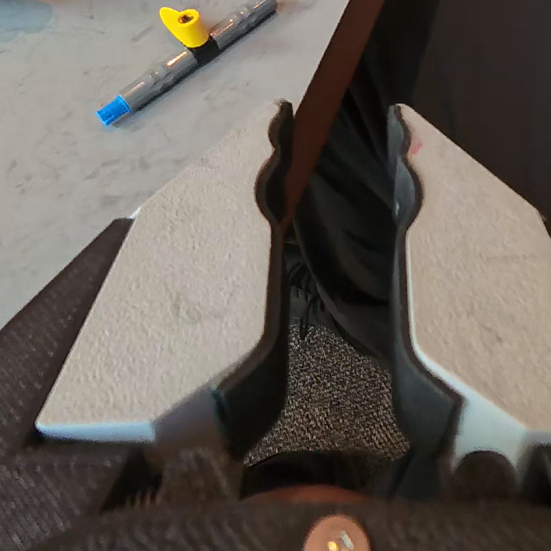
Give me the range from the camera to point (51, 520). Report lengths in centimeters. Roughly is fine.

6 centimeters, roughly.

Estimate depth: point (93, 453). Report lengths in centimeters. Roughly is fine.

Its depth is about 7 centimeters.

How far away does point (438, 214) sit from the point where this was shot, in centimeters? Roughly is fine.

Somewhere near 9 centimeters.

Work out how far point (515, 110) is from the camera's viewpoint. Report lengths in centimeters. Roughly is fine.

Its depth is about 25 centimeters.

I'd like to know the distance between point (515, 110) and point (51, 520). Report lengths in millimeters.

Around 249 millimeters.

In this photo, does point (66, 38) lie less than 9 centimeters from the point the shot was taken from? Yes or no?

No.

